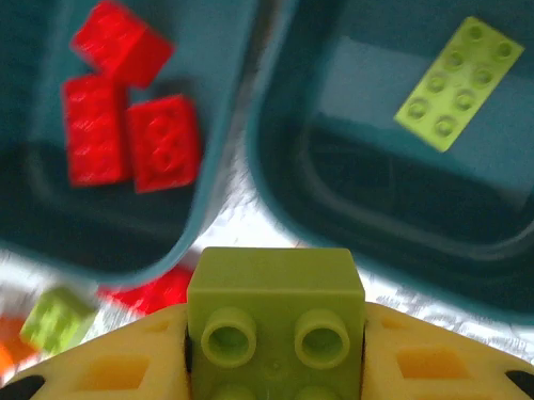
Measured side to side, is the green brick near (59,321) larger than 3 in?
No.

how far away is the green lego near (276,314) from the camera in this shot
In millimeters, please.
74 mm.

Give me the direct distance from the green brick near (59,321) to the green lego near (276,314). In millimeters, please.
228 mm.

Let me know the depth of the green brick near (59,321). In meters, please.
0.250 m.

